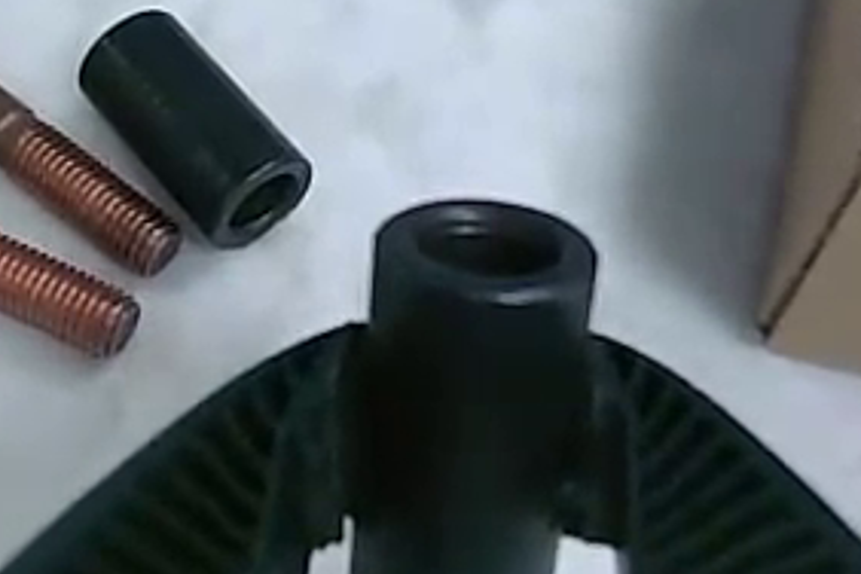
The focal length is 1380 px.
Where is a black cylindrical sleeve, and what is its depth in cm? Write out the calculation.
Location: (477, 450)
Opposite edges: (346, 405), (571, 450)
Size in the image = √((571 - 346)² + (450 - 405)²) = 229 px
Real size ≈ 2.0 cm
Depth = focal length × real size / size in the image = 1380 × 2.0 / 229 = 12.1 cm
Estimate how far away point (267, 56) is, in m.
0.205
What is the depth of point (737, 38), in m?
0.208
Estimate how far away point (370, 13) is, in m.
0.211
